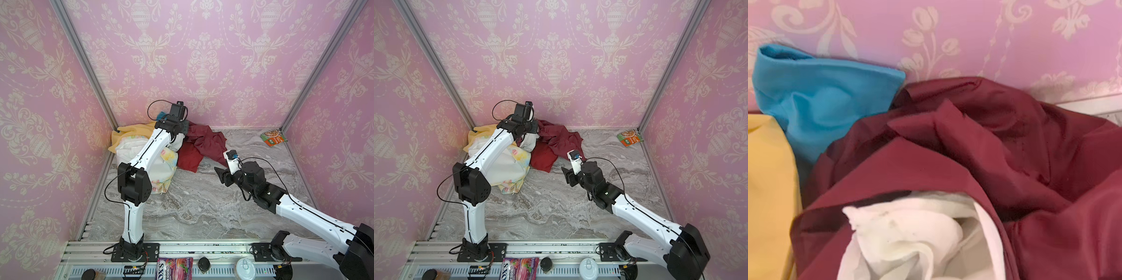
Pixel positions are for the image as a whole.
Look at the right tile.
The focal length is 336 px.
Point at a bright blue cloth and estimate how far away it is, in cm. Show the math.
Position in the image: (820, 98)
Opposite edges: (810, 165), (832, 59)
Span in pixels = √((832 − 810)² + (165 − 59)²) = 108 px
Physical span ≈ 10.4 cm
Depth = focal length × physical span / span in pixels = 336 × 10.4 / 108 = 32.4 cm
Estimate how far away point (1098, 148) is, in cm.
31.3
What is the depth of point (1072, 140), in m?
0.37
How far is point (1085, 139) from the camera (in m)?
0.34
